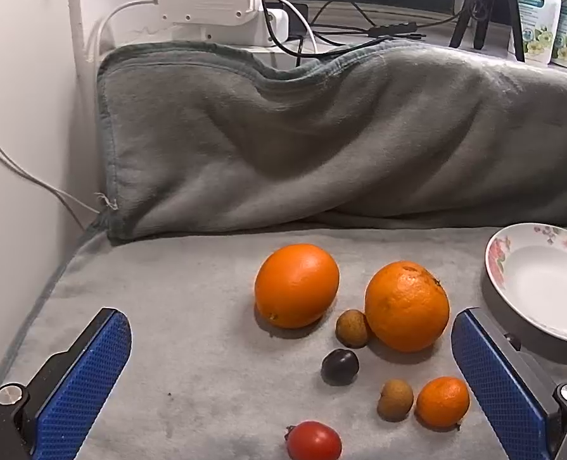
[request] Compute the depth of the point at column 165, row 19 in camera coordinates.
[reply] 0.387 metres.
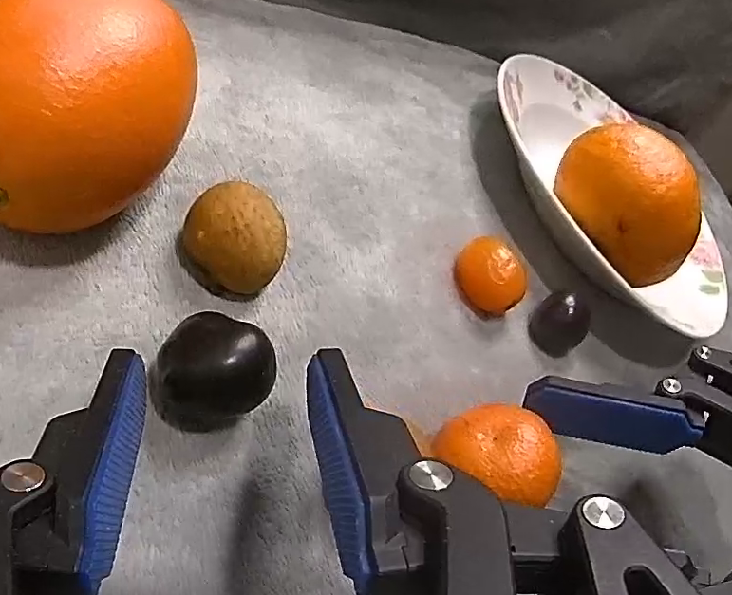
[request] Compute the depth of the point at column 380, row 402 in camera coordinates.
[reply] 0.166 metres.
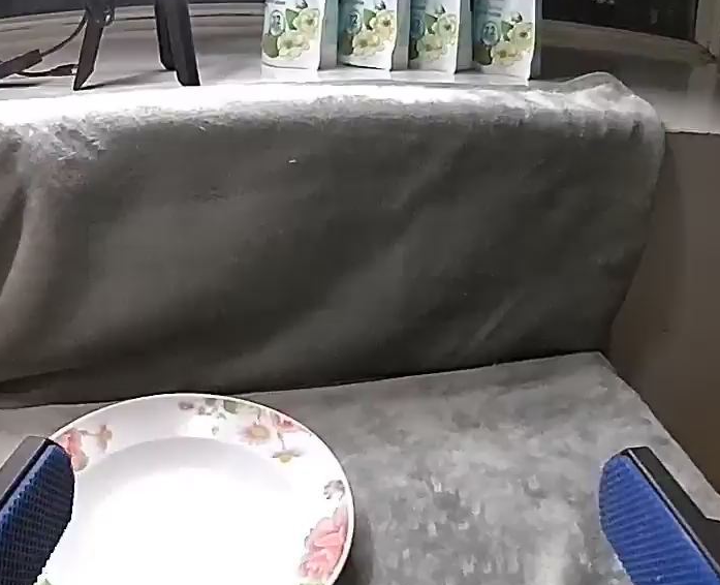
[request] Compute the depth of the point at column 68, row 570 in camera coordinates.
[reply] 0.269 metres.
